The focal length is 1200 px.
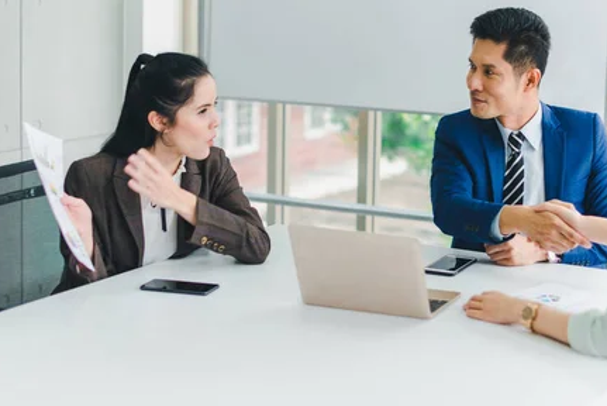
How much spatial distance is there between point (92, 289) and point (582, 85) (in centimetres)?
225

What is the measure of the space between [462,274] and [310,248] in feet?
1.85

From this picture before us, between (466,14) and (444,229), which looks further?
(466,14)

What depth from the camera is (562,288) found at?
9.26 ft

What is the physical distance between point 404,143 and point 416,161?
10 cm

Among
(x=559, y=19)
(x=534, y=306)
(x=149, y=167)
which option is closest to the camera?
(x=534, y=306)

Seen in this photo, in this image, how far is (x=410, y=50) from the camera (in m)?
4.64

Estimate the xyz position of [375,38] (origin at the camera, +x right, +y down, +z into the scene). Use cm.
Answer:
(28, -64, 469)

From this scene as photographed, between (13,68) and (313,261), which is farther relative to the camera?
(13,68)

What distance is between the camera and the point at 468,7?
4521mm

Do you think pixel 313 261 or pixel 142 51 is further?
pixel 142 51

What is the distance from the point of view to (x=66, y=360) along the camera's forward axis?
2.25m

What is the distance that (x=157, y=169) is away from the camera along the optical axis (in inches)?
116

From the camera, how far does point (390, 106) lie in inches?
185

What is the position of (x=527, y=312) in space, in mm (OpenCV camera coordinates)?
(462, 225, 2491)

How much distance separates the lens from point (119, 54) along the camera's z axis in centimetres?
511

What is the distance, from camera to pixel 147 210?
124 inches

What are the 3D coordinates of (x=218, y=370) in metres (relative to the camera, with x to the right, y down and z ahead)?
(-0.15, 0.30, 2.20)

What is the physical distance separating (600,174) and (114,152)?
1.33 meters

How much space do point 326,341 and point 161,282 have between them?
585mm

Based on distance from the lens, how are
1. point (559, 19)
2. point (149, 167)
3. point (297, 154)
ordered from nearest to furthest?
1. point (149, 167)
2. point (559, 19)
3. point (297, 154)

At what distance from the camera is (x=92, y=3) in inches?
192

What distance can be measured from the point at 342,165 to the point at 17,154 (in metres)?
1.88
